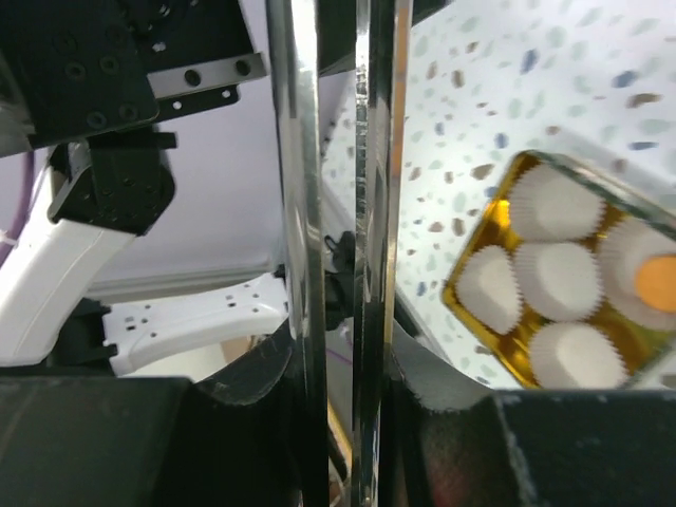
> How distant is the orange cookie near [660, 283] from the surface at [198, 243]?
69.9 cm
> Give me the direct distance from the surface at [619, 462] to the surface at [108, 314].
48.1 cm
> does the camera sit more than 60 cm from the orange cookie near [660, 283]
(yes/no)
no
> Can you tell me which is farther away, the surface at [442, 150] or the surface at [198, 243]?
the surface at [198, 243]
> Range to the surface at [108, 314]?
42.8 cm
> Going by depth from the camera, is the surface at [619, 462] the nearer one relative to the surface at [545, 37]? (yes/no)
yes
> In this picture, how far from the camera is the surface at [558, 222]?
33.9 cm
